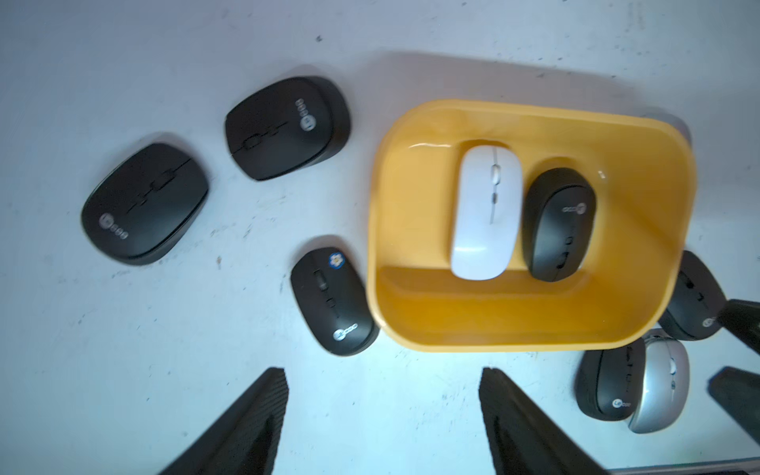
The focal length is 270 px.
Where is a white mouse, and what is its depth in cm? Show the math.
Location: (489, 202)
Edge pixels: (456, 210), (520, 216)
Span in the image = √((520 − 456)² + (216 − 210)²) = 64 px
Real span ≈ 5.6 cm
Distance = focal length × real span ÷ span in the image = 270 × 5.6 ÷ 64 = 23.6 cm
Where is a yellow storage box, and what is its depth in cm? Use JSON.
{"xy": [595, 310], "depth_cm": 24.2}
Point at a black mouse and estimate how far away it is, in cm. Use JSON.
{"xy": [143, 205], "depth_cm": 19.2}
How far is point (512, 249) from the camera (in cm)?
23.5
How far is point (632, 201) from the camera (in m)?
0.23
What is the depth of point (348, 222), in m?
0.24
